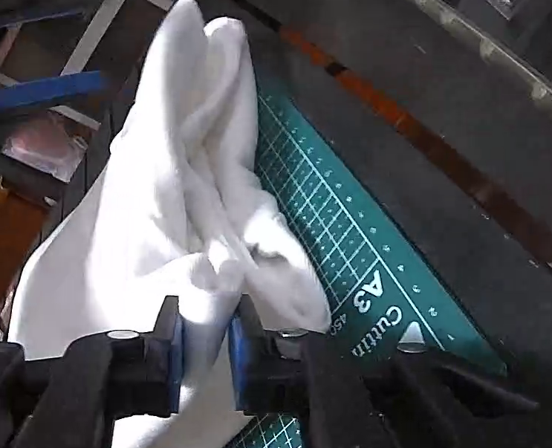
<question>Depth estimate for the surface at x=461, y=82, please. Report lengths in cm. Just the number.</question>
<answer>17</answer>
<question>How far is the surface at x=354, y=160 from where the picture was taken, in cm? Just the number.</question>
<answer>21</answer>
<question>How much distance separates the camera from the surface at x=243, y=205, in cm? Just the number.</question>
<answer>21</answer>
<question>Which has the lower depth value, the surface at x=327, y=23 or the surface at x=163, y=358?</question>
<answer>surface at x=163, y=358</answer>
